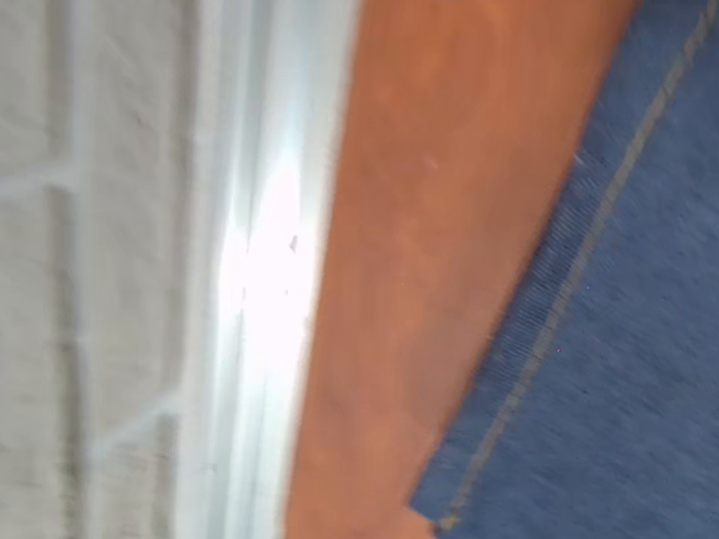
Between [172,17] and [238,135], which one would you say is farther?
[238,135]

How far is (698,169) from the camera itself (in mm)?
136

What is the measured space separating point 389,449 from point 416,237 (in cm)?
7.0

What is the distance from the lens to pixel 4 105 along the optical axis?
21.7 cm

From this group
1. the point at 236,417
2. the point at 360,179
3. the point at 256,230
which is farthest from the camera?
the point at 236,417

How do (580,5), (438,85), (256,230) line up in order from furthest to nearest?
(256,230), (438,85), (580,5)

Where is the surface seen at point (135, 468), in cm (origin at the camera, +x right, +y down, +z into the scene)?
(-9.2, 8.2, 32.7)

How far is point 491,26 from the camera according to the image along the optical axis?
158mm

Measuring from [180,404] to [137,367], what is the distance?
0.039 meters

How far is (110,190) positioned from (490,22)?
15.3 centimetres

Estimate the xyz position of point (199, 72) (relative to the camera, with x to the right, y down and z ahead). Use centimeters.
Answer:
(-5.4, -6.7, 26.6)

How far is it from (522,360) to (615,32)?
8.4cm

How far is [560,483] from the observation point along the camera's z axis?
18.4cm

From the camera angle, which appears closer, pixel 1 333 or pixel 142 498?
pixel 1 333

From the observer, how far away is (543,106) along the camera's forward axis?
0.510 feet

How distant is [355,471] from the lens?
0.762ft

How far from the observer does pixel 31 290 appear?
249mm

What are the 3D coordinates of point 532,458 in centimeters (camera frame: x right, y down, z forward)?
(5.1, 5.2, 18.7)

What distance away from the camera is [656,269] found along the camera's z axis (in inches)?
5.84

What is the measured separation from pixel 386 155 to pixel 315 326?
6.1 centimetres

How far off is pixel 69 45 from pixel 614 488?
0.651 feet

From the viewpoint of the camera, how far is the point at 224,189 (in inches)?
11.32

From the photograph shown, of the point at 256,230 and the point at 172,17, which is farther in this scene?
the point at 256,230
